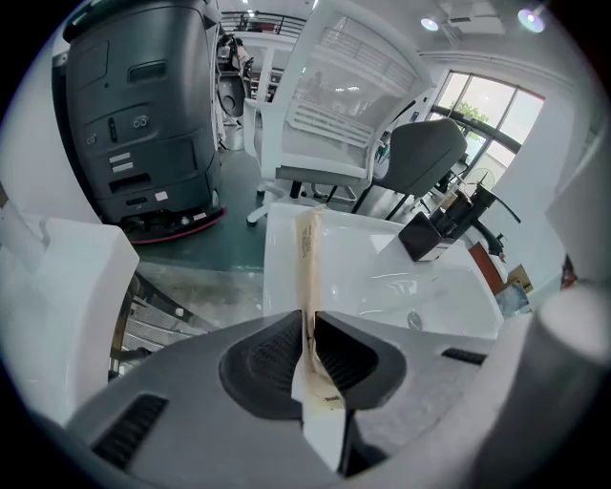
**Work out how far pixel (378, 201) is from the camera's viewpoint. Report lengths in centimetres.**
151.4

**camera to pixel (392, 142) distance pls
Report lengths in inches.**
18.3

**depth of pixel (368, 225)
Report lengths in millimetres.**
236

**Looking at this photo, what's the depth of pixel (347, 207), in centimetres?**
118.6

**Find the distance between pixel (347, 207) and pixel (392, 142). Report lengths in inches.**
28.7

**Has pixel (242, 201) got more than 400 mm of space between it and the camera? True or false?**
true

